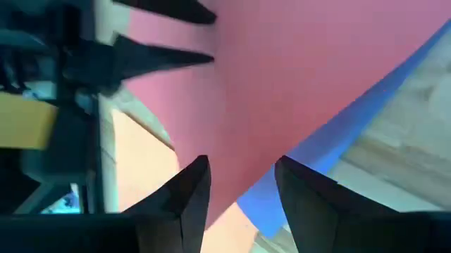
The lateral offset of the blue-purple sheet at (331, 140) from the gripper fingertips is 5 centimeters right.
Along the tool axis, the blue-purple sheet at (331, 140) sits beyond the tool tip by 3 centimeters.
